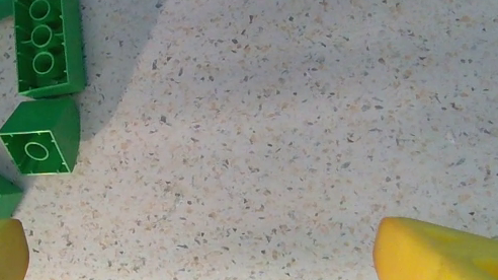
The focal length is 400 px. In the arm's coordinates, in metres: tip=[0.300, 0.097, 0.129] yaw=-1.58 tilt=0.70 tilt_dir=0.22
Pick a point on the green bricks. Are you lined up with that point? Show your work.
Green bricks: at (49, 37)
Where the gripper would land, going straight down: (241, 207)
Error right in the picture ≈ -0.109 m
Error up in the picture ≈ 0.097 m
Picture right, in the arm's axes = (cos(yaw), sin(yaw)) = (cos(-1.58), sin(-1.58)) = (-0.009, -1.000)
Picture up, in the arm's axes = (-sin(yaw), cos(yaw)) = (1.000, -0.009)
Move = error right * picture right + error up * picture up = -0.109 * (-0.009, -1.000) + 0.097 * (1.000, -0.009) = (0.098, 0.108) m
New position = tip + move = (0.300, 0.097) + (0.098, 0.108) = (0.398, 0.205) m
Length of the move = sqrt(0.098^2 + 0.108^2) = 0.146 m
Lined up (within 0.02 m)? 0.146 >= 0.02, so no
